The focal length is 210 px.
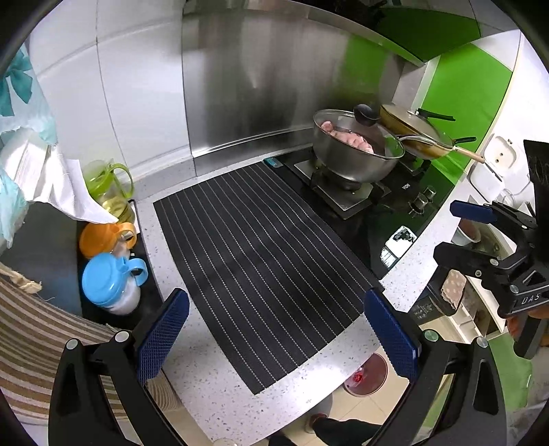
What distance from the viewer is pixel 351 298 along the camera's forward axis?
35.0cm

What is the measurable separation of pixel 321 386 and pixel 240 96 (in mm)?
587

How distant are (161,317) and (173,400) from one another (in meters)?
0.268

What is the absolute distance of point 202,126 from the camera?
41.2cm

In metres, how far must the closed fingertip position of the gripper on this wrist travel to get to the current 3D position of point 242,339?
0.213

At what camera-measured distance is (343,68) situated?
478 mm

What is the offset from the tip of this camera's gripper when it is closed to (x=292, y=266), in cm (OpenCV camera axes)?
(2.8, 2.6, 24.6)

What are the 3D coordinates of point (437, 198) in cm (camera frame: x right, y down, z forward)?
(56.6, -12.2, 58.0)

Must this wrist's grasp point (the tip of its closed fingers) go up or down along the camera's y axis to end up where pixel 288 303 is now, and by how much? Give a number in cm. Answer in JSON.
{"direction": "down", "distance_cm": 8.2}

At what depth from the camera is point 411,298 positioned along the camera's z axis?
359 mm

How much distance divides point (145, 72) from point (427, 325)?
177.6 centimetres

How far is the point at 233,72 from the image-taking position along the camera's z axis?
34.8 centimetres

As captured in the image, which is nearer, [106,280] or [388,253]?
[106,280]

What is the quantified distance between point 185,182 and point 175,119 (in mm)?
164

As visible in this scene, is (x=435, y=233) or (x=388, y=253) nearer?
(x=388, y=253)

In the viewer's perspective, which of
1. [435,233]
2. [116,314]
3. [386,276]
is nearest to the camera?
[116,314]

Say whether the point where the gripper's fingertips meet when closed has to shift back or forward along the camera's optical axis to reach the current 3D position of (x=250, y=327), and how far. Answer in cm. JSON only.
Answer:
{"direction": "forward", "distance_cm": 17.5}

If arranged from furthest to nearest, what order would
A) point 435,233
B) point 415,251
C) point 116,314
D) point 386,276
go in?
point 435,233 > point 415,251 > point 386,276 > point 116,314

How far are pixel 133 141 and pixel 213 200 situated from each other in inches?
8.85

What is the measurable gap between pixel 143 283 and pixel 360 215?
0.475 m

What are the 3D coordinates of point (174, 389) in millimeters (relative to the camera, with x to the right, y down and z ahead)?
(-154, 235, 226)

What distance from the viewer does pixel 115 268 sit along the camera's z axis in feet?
0.780

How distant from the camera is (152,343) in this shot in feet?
0.206

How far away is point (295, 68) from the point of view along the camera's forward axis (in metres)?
0.412

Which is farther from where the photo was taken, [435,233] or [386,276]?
[435,233]

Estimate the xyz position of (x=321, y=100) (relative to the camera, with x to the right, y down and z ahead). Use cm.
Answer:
(13.8, -40.5, 54.5)

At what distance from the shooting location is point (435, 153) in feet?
1.742
